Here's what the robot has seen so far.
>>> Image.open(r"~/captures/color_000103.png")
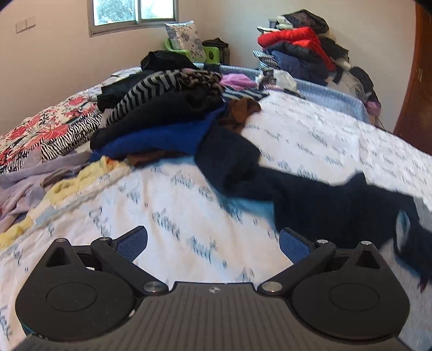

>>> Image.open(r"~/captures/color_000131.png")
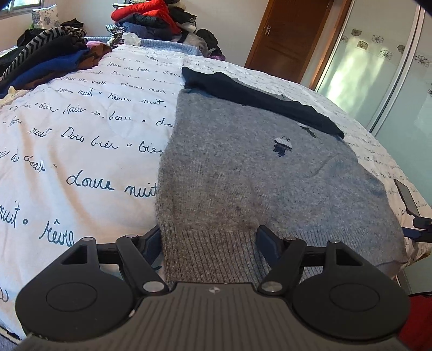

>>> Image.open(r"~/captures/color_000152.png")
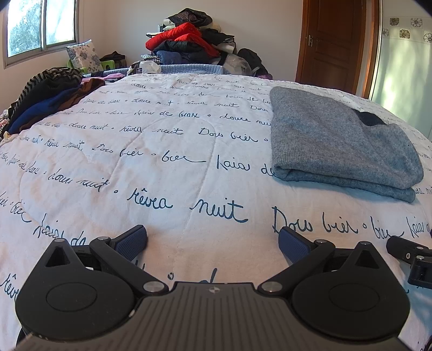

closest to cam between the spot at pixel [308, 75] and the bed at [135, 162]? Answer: bed at [135, 162]
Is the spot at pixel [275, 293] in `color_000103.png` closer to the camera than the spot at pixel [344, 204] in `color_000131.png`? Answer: yes
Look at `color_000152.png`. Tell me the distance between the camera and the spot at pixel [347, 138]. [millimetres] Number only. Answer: 195
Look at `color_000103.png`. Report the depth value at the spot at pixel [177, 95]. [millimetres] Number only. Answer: 313
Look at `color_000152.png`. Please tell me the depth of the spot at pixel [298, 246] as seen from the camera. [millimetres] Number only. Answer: 102
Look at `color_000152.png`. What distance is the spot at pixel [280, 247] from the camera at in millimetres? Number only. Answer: 122
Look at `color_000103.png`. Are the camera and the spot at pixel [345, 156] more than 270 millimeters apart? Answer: yes
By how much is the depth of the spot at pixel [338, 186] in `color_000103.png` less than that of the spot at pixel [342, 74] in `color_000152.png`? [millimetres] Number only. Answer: 1693
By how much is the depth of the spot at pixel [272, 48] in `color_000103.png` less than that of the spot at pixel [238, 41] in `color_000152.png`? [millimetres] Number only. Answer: 558
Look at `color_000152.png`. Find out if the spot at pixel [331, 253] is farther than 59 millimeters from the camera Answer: yes
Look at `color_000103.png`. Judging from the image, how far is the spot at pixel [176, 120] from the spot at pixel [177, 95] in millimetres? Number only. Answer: 43
